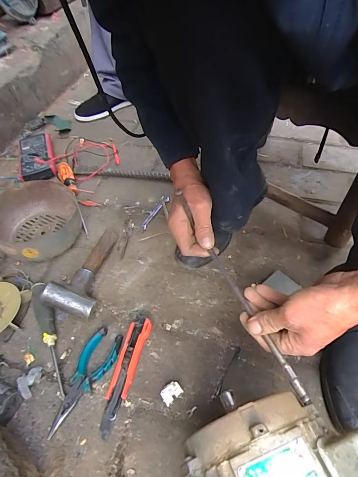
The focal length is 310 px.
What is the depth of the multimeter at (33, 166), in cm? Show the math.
Edge pixels: (38, 133), (38, 180)
Real span across the line of sight ≈ 12.7 cm
Apparent span = 180 - 133 = 47 px
Distance from the camera = focal length · real span / apparent span = 310 · 12.7 / 47 = 83.8 cm
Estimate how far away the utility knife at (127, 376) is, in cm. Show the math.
Edge pixels: (145, 316), (101, 436)
Real span across the line of sight ≈ 19.9 cm
Apparent span = √((145 - 101)² + (436 - 316)²) = 128 px
Distance from the camera = focal length · real span / apparent span = 310 · 19.9 / 128 = 48.2 cm
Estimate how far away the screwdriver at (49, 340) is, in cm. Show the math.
Edge pixels: (31, 287), (64, 397)
Real span across the line of sight ≈ 19.0 cm
Apparent span = √((64 - 31)² + (397 - 287)²) = 115 px
Distance from the camera = focal length · real span / apparent span = 310 · 19.0 / 115 = 51.2 cm
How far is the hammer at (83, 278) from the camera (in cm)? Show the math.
Edge pixels: (111, 229), (78, 317)
Real span across the line of sight ≈ 17.7 cm
Apparent span = √((111 - 78)² + (317 - 229)²) = 94 px
Distance from the camera = focal length · real span / apparent span = 310 · 17.7 / 94 = 58.4 cm
